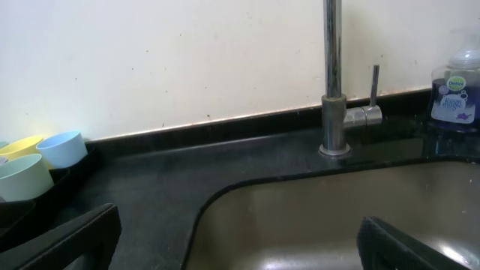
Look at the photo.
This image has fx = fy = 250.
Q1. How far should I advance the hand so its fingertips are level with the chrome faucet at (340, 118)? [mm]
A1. 293

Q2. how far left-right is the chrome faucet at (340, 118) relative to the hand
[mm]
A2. right 158

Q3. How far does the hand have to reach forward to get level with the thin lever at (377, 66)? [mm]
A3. 305

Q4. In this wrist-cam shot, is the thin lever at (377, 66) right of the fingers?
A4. Yes

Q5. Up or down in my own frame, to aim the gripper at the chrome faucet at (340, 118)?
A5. down

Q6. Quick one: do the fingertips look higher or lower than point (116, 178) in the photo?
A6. Lower

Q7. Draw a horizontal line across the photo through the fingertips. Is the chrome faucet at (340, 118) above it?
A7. Yes

